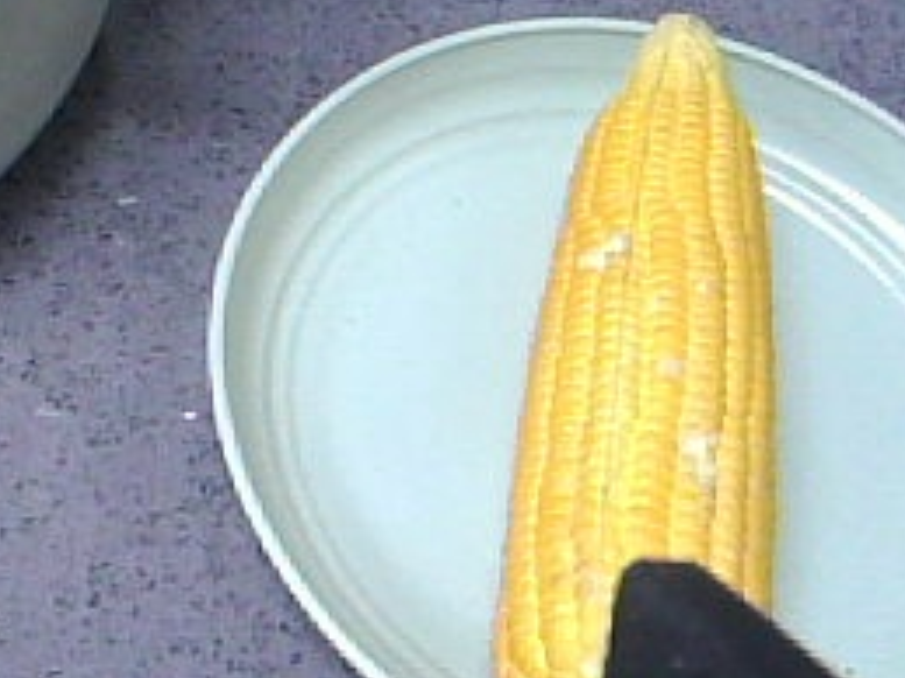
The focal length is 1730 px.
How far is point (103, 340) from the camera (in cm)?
40.4
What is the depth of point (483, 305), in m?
0.406
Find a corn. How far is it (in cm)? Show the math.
Location: (644, 445)
Endpoints: (529, 375), (772, 403)
Size in pixels = √((772 − 529)² + (403 − 375)²) = 245 px
Real size ≈ 4.9 cm
Depth = focal length × real size ÷ size in pixels = 1730 × 4.9 ÷ 245 = 34.6 cm
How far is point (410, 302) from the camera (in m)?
0.405
